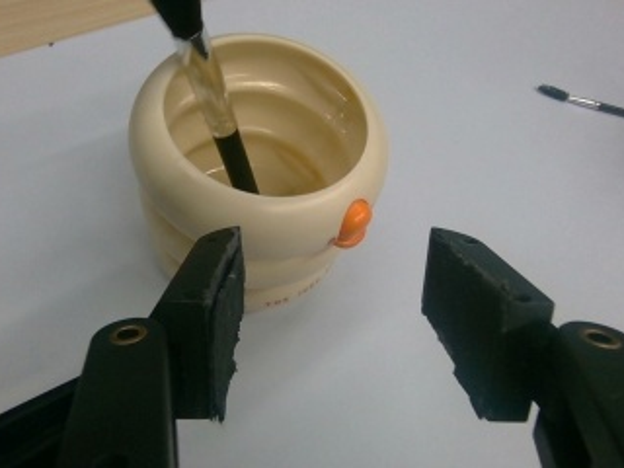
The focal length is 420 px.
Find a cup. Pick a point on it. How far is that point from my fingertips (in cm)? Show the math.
Where the fingertips would meet: pixel (334, 262), depth ≈ 11.4 cm
Cup: pixel (311, 125), depth ≈ 20.7 cm
Ahead = object depth − fingertip depth = 20.7 − 11.4 = 9.3 cm
Right of the fingertips ≈ -0.3 cm
Down from the fingertips ≈ -6.1 cm
Straight-line distance = √(ahead² + right² + down²) = √(9.3² + (-0.3)² + (-6.1)²) = 11.1 cm
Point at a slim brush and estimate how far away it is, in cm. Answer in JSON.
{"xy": [236, 160], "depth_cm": 18.4}
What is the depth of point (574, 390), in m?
0.059
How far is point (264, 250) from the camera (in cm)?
15.3
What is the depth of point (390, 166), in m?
0.292
